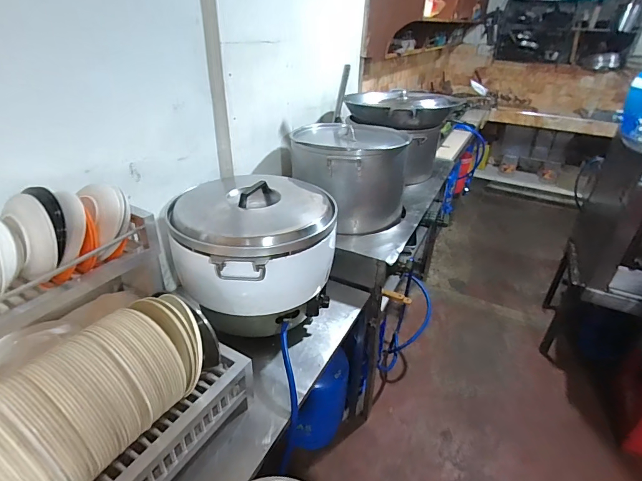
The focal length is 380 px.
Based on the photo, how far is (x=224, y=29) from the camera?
1.62 metres

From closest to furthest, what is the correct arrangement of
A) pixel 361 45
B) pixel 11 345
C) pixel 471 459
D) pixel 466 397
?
1. pixel 11 345
2. pixel 471 459
3. pixel 466 397
4. pixel 361 45

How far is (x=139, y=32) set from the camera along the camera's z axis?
980 millimetres

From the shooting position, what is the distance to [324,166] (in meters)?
1.38

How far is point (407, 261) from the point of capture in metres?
1.77

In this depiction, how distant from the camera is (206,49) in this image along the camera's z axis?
1209 millimetres

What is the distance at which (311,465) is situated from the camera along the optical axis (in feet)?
5.06

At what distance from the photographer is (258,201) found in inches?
46.13

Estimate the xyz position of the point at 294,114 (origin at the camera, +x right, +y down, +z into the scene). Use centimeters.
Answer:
(-12.4, -59.3, 176.5)

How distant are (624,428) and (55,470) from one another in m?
2.19

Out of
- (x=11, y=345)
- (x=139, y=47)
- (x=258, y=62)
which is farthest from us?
(x=258, y=62)

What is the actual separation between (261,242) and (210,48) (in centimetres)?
68.3

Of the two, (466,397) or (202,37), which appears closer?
(202,37)

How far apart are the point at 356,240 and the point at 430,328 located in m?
1.07

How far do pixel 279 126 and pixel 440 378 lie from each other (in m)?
1.50

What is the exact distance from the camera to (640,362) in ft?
5.91

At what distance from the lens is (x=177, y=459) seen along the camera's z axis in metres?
0.77

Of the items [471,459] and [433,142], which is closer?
[471,459]

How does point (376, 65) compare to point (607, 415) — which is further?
point (376, 65)

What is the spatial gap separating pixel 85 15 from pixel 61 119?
9.60 inches

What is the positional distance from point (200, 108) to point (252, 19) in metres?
0.66

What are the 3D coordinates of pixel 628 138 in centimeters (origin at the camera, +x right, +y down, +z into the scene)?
(144.3, -47.8, 176.2)

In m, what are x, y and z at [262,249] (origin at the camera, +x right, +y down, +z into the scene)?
(-0.154, 0.024, 0.995)
